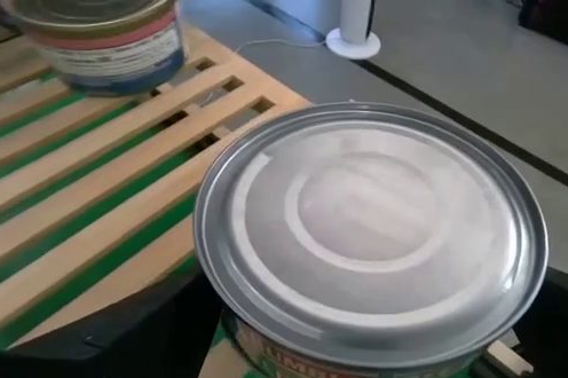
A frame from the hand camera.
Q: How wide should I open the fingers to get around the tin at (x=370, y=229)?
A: I'd say 8.8 centimetres.
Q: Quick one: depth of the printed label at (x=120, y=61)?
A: Roughly 19.4 centimetres.
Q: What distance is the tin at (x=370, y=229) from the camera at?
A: Maybe 9.3 centimetres.
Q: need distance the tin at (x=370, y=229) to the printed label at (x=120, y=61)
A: Looks like 17.6 centimetres.
